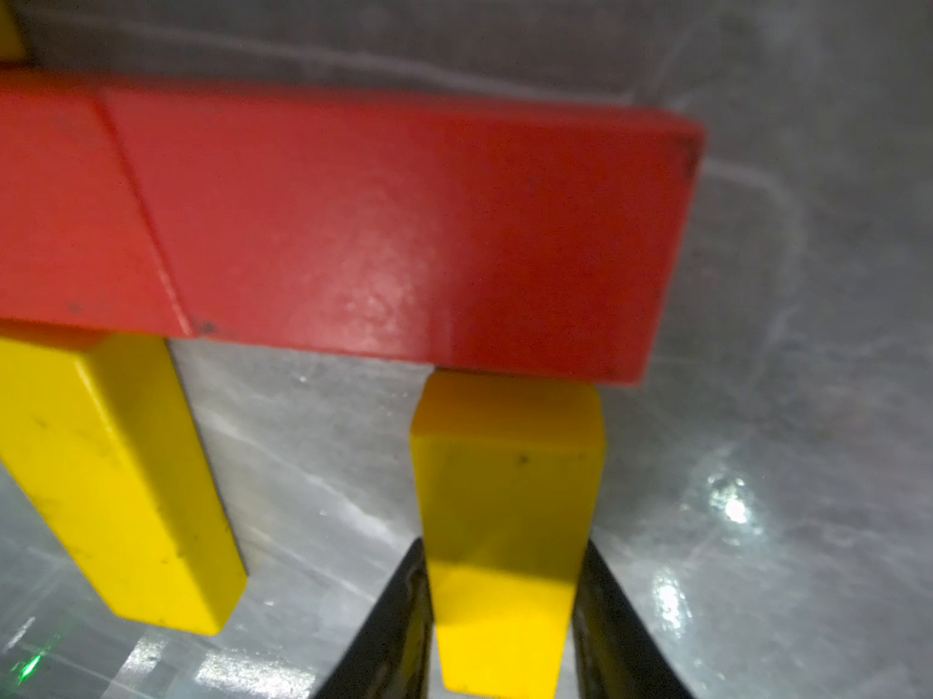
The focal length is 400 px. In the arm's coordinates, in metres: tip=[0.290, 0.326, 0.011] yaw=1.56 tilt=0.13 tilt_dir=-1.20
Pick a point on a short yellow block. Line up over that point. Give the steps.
Short yellow block: at (73, 400)
Where the gripper would land: (485, 563)
Gap right in the image ~ -0.069 m
Gap up in the image ~ 0.047 m
Image right, in the arm's axes = (cos(yaw), sin(yaw)) = (cos(1.56), sin(1.56)) = (0.011, 1.000)
Image up, in the arm's axes = (-sin(yaw), cos(yaw)) = (-1.000, 0.011)
Move = gap right * image right + gap up * image up = -0.069 * (0.011, 1.000) + 0.047 * (-1.000, 0.011) = (-0.048, -0.068) m
New position = tip + move = (0.290, 0.326) + (-0.048, -0.068) = (0.242, 0.258) m
Distance to move = sqrt((-0.048)**2 + (-0.068)**2) = 0.083 m
Lined up to begin with (within 0.02 m)? 0.083 >= 0.02, so no
